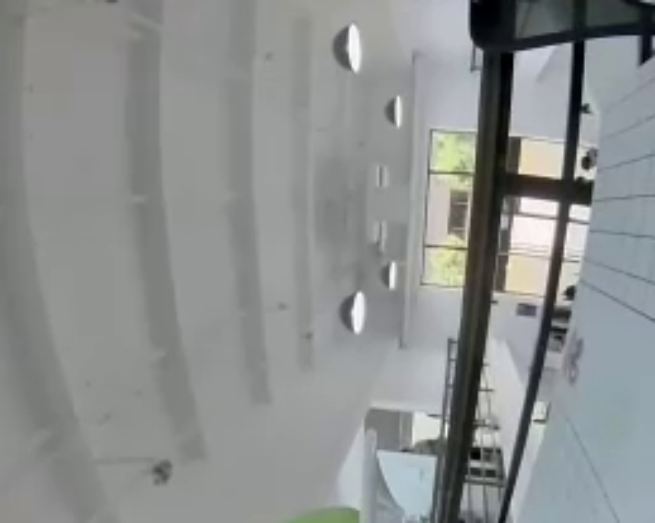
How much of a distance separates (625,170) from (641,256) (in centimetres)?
18.8

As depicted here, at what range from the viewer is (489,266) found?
956 mm

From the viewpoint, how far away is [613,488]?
1.359 ft

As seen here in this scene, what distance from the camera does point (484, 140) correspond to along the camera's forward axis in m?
0.930

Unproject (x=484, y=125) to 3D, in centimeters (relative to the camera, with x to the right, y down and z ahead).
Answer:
(37.3, -35.8, 92.7)

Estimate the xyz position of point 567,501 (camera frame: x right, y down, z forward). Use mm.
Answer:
(490, 471, 570)

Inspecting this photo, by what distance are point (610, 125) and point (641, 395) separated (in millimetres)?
566

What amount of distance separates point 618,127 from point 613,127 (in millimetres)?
31

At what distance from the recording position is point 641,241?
501mm

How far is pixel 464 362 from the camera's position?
0.991 m

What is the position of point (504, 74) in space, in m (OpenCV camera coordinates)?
(0.409, -0.485, 0.892)

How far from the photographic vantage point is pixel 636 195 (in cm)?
53.7

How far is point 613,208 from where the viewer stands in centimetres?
63.0

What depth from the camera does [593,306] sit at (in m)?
0.664

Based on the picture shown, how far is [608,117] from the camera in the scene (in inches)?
27.36
